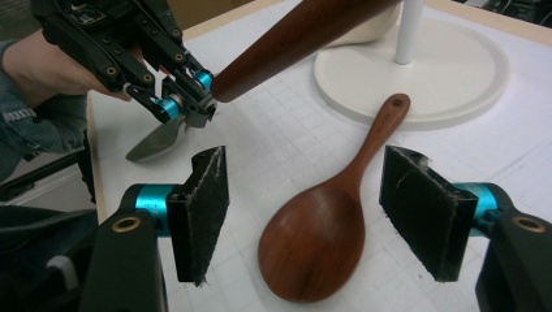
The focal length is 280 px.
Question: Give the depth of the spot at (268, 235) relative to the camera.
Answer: 21.6 cm

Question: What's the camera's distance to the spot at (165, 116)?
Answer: 19.6 cm

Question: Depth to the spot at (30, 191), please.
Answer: 126.0 cm

